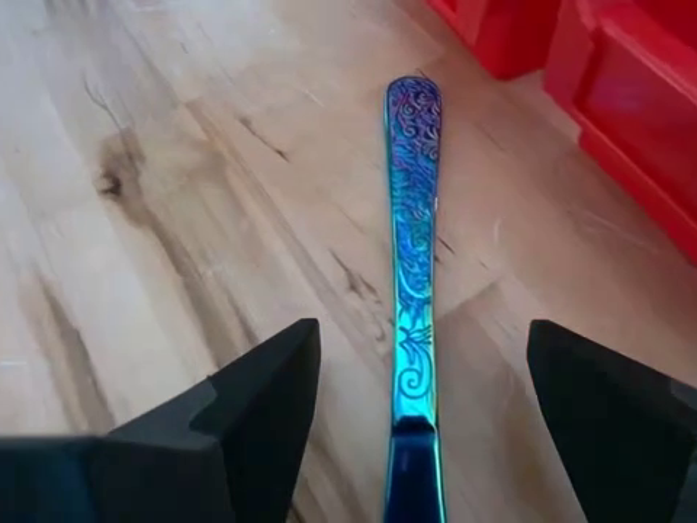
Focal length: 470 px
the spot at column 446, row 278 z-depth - 132 mm.
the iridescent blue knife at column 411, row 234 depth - 136 mm.
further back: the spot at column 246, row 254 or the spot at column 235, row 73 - The spot at column 235, row 73.
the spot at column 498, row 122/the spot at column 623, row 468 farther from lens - The spot at column 498, row 122.
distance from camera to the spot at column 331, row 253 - 137 mm.
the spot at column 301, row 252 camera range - 138 mm.
